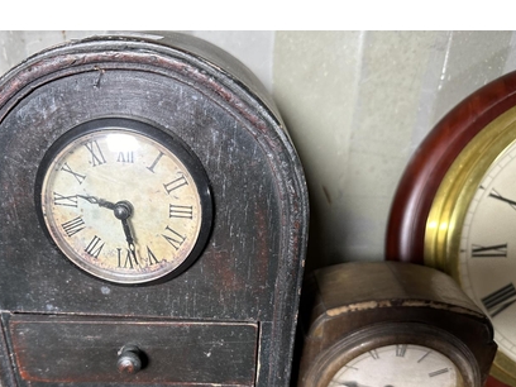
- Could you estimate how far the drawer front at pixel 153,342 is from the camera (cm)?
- 56.9 cm
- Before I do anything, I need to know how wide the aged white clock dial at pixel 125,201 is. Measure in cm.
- 11.5 cm
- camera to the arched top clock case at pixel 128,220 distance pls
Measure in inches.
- 20.4 in
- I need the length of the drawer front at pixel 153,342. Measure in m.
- 0.175 m
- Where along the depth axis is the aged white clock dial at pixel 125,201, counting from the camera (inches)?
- 20.2 in
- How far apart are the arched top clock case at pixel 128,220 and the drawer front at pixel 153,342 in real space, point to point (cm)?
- 9.9 cm
